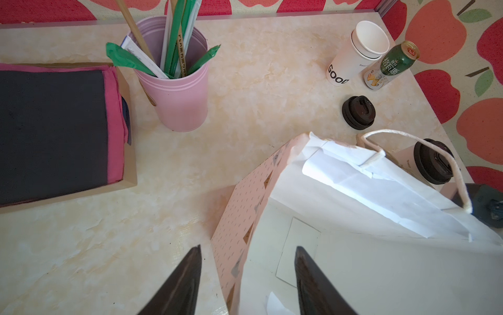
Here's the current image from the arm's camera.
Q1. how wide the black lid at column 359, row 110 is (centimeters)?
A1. 8.5 centimeters

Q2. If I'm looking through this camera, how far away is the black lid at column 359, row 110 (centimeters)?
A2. 46.2 centimeters

